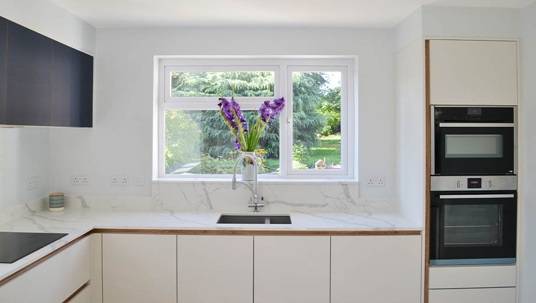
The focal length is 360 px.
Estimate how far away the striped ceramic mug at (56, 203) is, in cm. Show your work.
Edge pixels: (56, 192), (56, 211)
Real span: about 14.5 cm
Apparent span = 211 - 192 = 19 px
Depth = focal length * real span / apparent span = 360 * 14.5 / 19 = 274.7 cm
